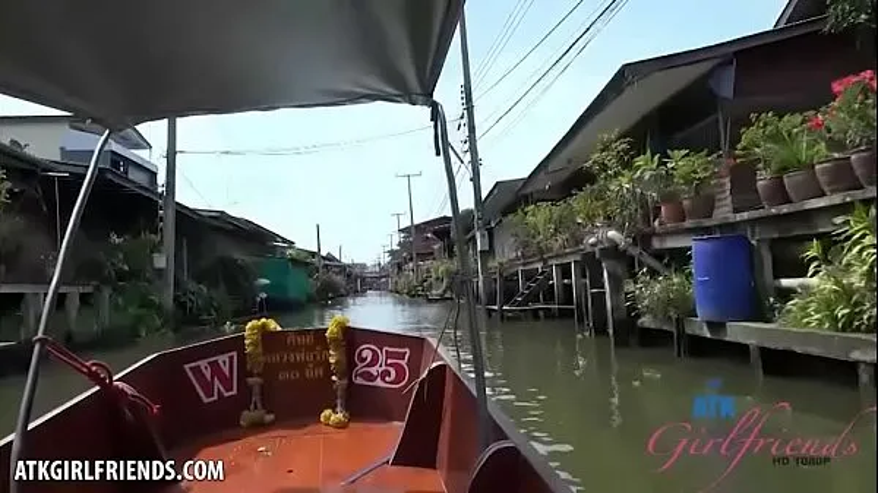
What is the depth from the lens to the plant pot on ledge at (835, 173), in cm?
479.7
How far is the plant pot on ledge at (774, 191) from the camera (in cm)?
589.5
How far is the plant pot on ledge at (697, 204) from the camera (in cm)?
747.3
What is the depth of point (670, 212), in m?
8.086
